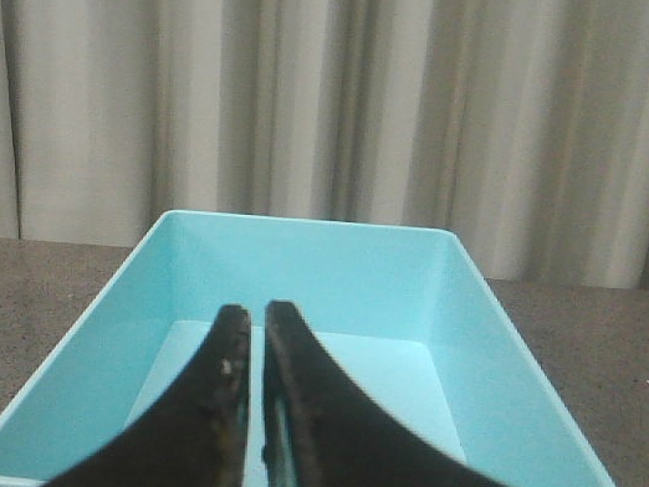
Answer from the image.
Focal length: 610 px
In image terms, is the large matte turquoise-blue rectangular box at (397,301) left of the end effector?
no
how far is the large matte turquoise-blue rectangular box in front of gripper along the direction its pointing
Give it in cm.
35.9
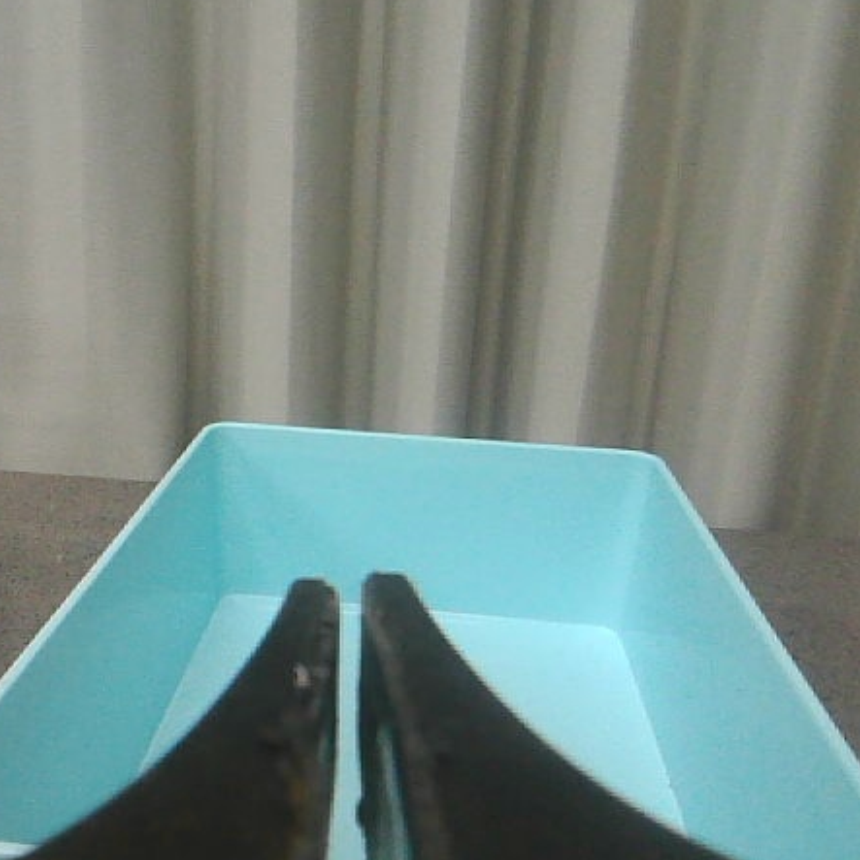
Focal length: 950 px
In image terms, is the large matte turquoise-blue rectangular box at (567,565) left of the end effector?
no
how far is the large matte turquoise-blue rectangular box in front of gripper along the direction its pointing
Give it in cm.
36.0
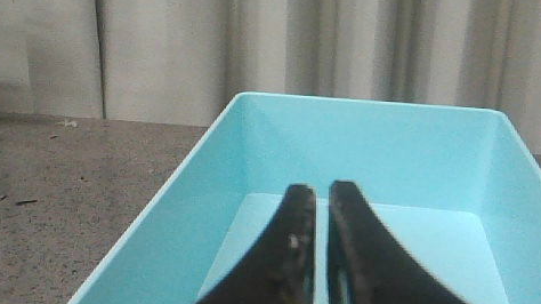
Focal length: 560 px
In image terms, is the large matte turquoise-blue rectangular box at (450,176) left of the end effector?
no
how far is the large matte turquoise-blue rectangular box in front of gripper along the direction its pointing
Give it in cm.
36.0
